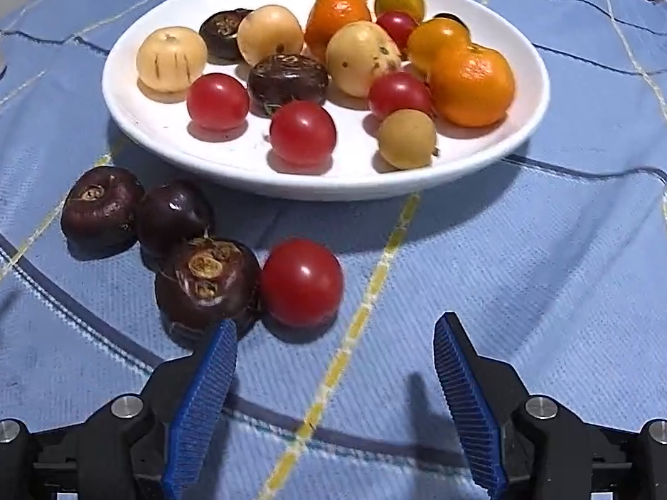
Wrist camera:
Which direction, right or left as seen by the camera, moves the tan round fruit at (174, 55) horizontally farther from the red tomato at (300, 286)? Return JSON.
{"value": "left"}
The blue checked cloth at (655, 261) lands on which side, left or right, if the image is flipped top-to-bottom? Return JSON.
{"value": "right"}
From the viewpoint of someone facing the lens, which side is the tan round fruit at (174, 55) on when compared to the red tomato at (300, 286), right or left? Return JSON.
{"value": "right"}
